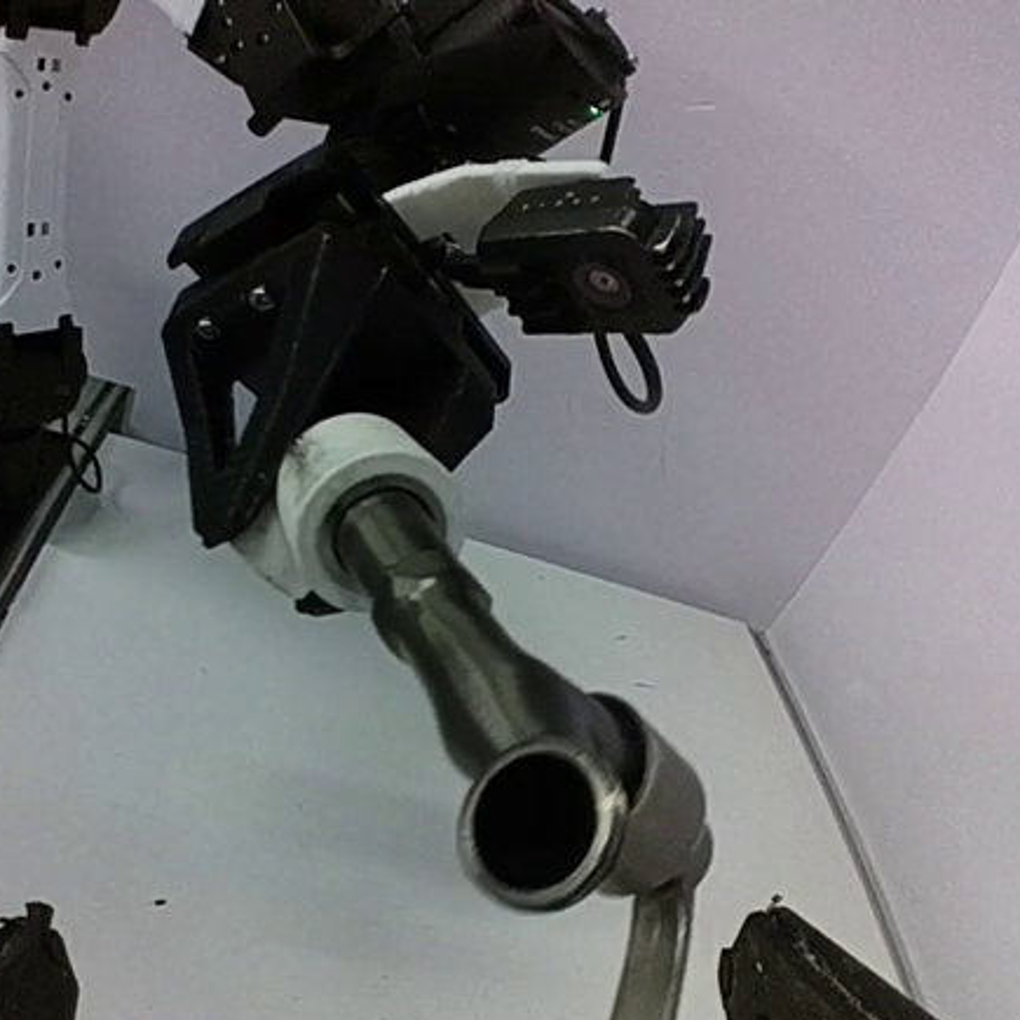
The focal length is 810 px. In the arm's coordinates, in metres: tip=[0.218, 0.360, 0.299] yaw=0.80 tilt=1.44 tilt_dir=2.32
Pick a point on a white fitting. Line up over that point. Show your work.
White fitting: at (350, 456)
Where the gripper would land: below the image
Gap right in the image: about -0.019 m
Gap up in the image: about 0.099 m
Image right, in the arm's axes = (cos(yaw), sin(yaw)) = (cos(0.80), sin(0.80)) = (0.697, 0.717)
Image up, in the arm's axes = (-sin(yaw), cos(yaw)) = (-0.717, 0.697)
Move = gap right * image right + gap up * image up = -0.019 * (0.697, 0.717) + 0.099 * (-0.717, 0.697) = (-0.084, 0.055) m
New position = tip + move = (0.218, 0.360) + (-0.084, 0.055) = (0.134, 0.415) m
Distance to move = sqrt((-0.084)^2 + 0.055^2) = 0.100 m
Lined up already (within 0.02 m)? 0.100 >= 0.02, so no
